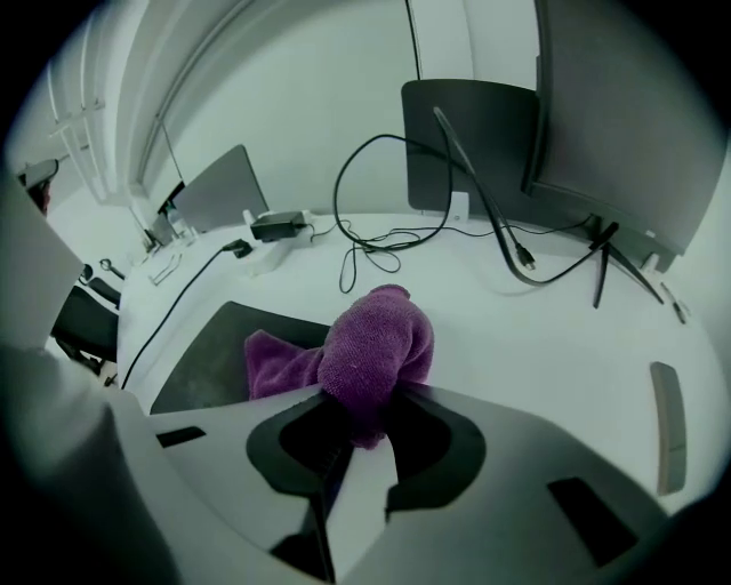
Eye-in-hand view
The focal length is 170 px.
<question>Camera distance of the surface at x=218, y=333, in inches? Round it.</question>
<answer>7</answer>
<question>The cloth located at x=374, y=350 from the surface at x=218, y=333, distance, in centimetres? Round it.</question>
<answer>23</answer>
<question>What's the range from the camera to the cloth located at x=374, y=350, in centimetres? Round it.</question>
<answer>8</answer>
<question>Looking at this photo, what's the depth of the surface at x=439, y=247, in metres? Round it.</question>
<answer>0.26</answer>
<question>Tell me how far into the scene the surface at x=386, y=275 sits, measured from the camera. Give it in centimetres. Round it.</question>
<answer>22</answer>
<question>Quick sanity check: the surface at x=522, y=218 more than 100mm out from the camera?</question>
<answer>Yes</answer>
